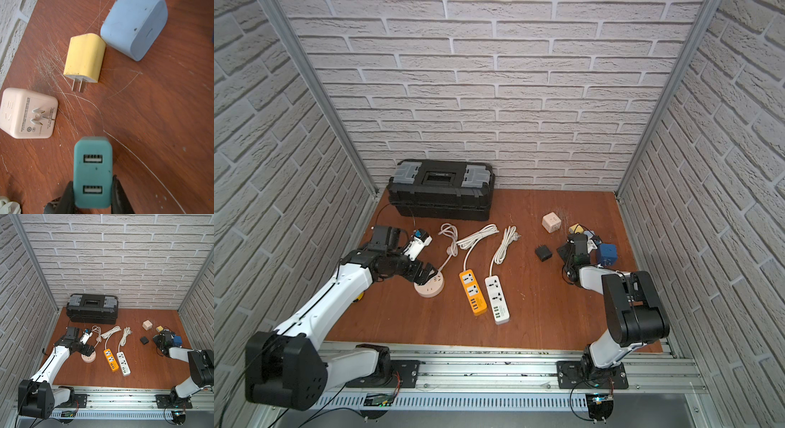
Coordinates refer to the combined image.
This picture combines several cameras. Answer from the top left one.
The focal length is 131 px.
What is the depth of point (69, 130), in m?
0.172
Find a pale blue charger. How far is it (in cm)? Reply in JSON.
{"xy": [135, 26], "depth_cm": 10.4}
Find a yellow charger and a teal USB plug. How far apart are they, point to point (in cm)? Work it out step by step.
Yellow charger: pixel (84, 58), depth ≈ 13.7 cm
Teal USB plug: pixel (92, 161), depth ≈ 8.2 cm
Gap across the image ≈ 8.3 cm
Depth gap = 13.7 - 8.2 = 5.5 cm
Straight-line distance = √(gap across the image² + depth gap²) = √(8.3² + 5.5²) = 10.0 cm
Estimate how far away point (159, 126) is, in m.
0.109
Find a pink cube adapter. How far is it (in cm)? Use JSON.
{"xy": [27, 114], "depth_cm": 15.8}
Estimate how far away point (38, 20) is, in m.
0.271
